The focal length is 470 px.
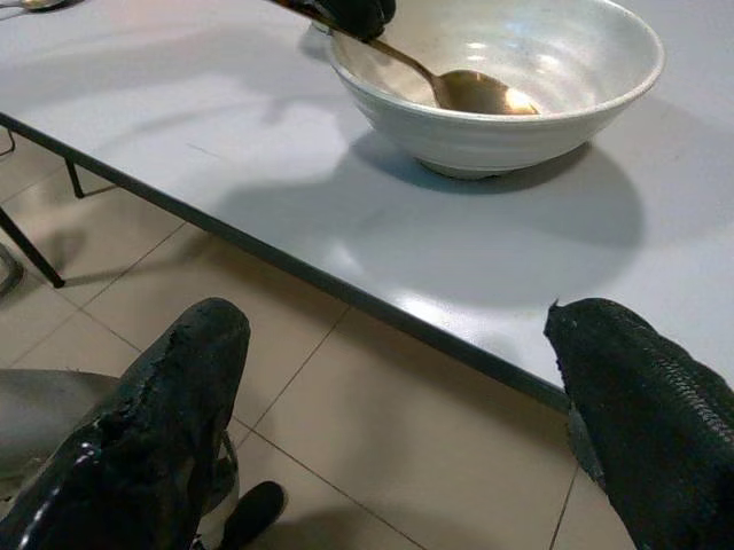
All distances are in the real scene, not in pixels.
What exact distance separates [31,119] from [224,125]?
14.0cm

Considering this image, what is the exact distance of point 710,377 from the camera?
0.217 feet

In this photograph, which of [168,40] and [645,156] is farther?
[168,40]

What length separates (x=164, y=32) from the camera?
381 mm

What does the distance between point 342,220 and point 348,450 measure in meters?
0.678

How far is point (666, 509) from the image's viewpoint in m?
0.064

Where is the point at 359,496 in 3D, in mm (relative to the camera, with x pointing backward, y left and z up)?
(-790, 12, -383)

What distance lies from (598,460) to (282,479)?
815 millimetres

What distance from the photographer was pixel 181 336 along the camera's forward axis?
78 millimetres

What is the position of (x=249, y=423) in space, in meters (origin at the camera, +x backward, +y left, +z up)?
(-0.849, 0.213, -0.277)

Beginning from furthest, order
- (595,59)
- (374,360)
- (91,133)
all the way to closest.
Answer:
(374,360) > (91,133) > (595,59)

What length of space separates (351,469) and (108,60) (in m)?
0.698

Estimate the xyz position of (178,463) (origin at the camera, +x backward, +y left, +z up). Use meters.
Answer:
(-0.065, 0.026, -0.027)

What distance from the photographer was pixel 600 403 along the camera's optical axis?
3.16 inches

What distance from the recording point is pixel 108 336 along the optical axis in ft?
3.099

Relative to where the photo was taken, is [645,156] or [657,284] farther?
[645,156]

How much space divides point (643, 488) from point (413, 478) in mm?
798

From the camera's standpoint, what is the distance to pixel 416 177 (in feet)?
0.817

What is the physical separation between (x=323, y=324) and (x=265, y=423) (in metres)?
0.213

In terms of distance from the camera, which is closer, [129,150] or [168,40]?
[129,150]

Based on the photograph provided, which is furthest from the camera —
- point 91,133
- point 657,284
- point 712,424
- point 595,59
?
point 91,133

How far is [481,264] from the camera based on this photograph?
0.693 feet

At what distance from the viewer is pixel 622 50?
0.745ft
